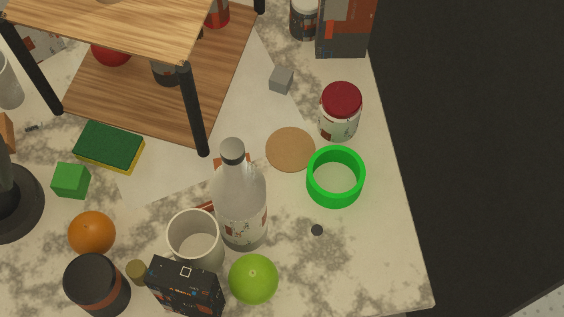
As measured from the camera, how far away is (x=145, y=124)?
3.593ft

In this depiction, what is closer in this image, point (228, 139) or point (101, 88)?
point (228, 139)

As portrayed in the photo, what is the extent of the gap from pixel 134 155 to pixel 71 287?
25.8 cm

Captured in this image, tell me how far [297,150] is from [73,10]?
1.371 feet

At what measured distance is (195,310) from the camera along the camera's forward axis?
89.2 centimetres

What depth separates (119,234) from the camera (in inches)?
40.11

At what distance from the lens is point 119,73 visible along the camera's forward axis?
113.8 centimetres

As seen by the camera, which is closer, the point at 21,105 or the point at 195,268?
the point at 195,268

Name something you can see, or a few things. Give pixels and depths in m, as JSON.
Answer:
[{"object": "can", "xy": [97, 285], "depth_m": 0.873}, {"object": "bottle", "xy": [239, 198], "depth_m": 0.822}, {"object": "jar", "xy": [339, 111], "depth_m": 1.003}, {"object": "cup", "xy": [2, 83], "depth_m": 1.036}]

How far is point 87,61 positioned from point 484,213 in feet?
2.522

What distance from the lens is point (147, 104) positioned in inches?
43.77

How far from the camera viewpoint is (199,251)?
3.294ft

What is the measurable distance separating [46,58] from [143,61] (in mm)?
177

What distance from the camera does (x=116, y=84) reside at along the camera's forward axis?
112.8 centimetres

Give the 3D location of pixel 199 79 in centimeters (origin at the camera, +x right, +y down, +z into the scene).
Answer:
(-14.7, -14.1, 113.4)

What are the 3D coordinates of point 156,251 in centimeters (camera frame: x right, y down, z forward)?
(-19.9, 14.7, 100.8)

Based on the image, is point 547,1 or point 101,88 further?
point 101,88

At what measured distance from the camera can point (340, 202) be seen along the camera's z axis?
101.3 centimetres
